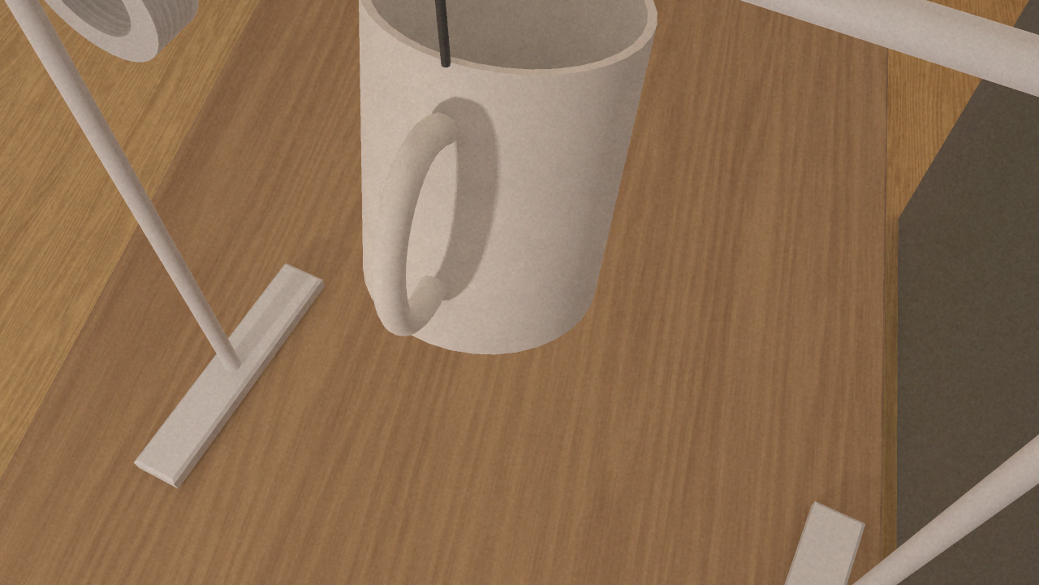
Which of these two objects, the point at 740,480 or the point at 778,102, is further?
the point at 778,102

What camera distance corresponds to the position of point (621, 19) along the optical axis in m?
0.306

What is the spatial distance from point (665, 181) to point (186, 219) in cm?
34.7

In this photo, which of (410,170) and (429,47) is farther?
(429,47)

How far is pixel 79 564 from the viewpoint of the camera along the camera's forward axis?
1.724ft

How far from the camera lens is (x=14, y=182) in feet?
5.847

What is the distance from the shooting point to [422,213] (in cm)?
28.9

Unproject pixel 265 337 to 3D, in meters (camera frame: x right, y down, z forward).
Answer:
(-0.164, 0.029, 0.590)

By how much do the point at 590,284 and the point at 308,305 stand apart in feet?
1.058

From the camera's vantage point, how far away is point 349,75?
0.727 m

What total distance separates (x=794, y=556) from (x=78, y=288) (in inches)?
58.66

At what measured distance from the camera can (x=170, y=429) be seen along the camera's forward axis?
0.556 m

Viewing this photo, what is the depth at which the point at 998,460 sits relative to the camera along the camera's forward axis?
1.114m

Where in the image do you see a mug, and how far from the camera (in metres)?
(496, 162), 0.269 metres

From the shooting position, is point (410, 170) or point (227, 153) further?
point (227, 153)

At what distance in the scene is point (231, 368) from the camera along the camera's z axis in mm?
573

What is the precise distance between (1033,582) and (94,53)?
1950mm

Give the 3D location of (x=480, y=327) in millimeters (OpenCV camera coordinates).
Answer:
(-13, 12, 318)
